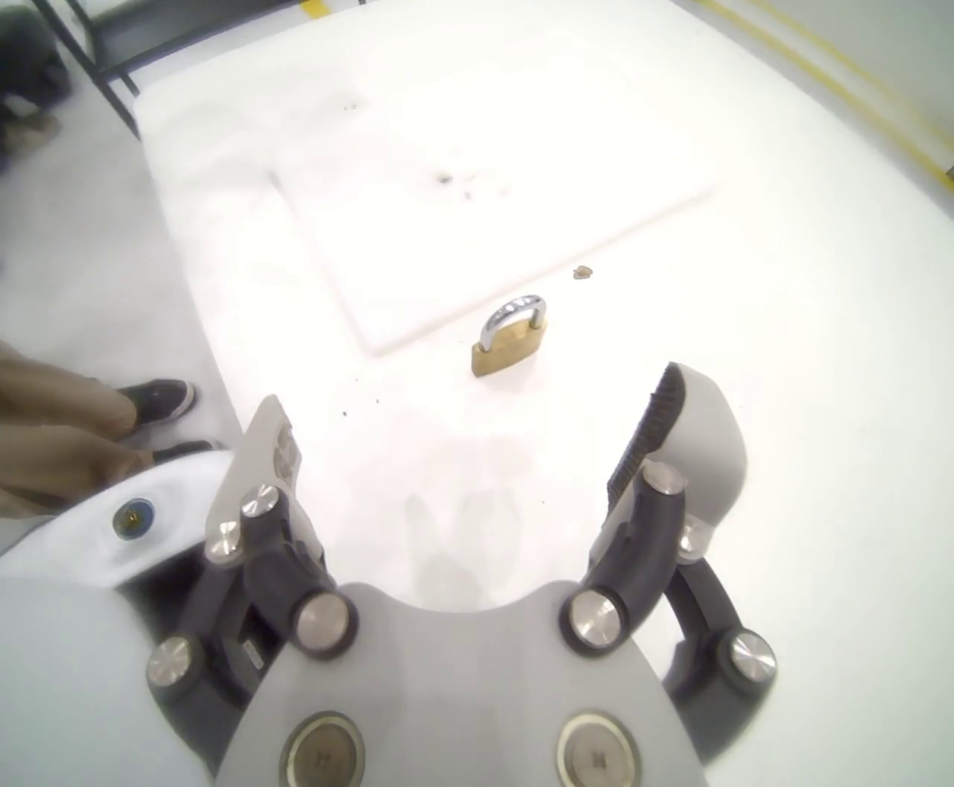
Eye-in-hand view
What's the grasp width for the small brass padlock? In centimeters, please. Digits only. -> 5.1
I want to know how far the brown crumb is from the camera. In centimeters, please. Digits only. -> 25.0
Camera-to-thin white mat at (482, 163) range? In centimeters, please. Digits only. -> 28.4
